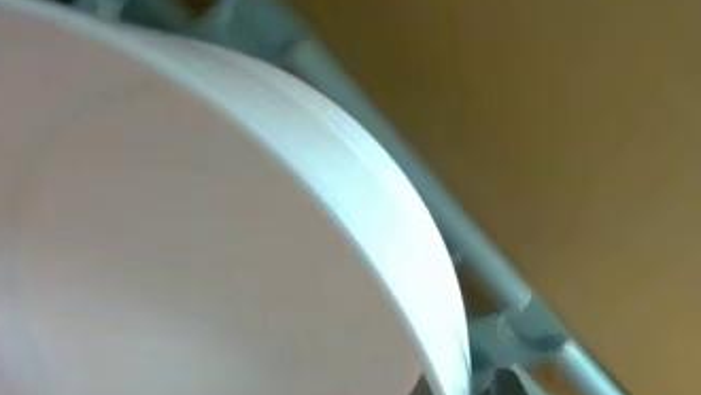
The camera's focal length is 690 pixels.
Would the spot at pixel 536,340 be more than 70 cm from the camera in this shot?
No.
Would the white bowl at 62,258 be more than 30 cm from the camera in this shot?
No.
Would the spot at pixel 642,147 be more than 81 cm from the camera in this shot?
No.
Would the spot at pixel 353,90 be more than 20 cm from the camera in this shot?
Yes.
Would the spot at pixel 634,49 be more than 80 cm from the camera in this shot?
No.
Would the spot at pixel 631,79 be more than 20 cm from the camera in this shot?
Yes.
